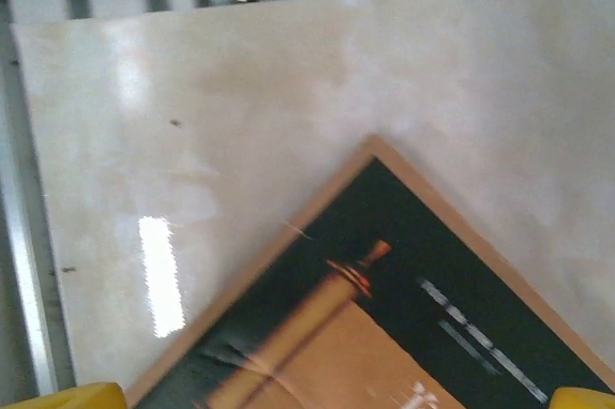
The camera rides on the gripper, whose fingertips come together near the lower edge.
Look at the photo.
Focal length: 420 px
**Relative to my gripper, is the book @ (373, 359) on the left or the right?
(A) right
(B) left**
(A) right

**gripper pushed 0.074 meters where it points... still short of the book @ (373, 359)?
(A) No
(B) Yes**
(A) No

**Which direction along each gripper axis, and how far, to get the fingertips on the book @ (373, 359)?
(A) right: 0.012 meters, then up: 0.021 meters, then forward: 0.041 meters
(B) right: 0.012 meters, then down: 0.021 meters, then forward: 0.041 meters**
(B) right: 0.012 meters, then down: 0.021 meters, then forward: 0.041 meters

